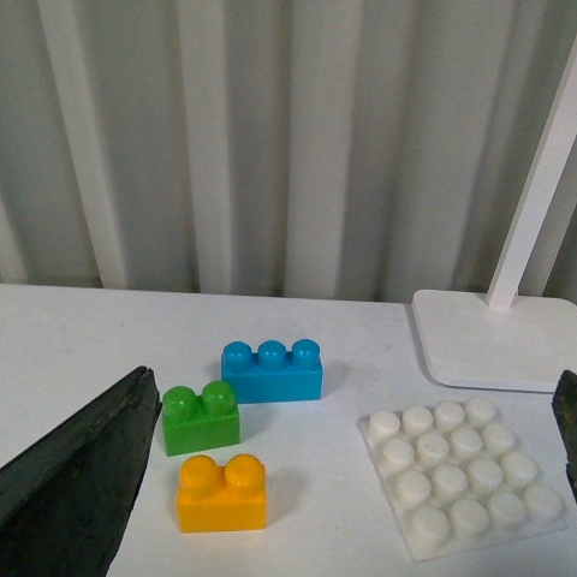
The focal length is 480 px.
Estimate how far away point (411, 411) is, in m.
0.442
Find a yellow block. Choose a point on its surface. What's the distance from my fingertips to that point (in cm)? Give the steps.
Where the fingertips would meet: at (353, 382), depth ≈ 10.2 cm
Yellow block: at (216, 498), depth ≈ 33.9 cm
Forward = object depth − fingertip depth = 33.9 − 10.2 = 23.7 cm
Right of the fingertips ≈ -7.3 cm
Down from the fingertips ≈ 12.5 cm
Straight-line distance = √(forward² + right² + down²) = √(23.7² + (-7.3)² + 12.5²) = 27.8 cm
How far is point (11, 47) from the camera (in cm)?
53.6
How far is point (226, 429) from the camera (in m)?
0.412
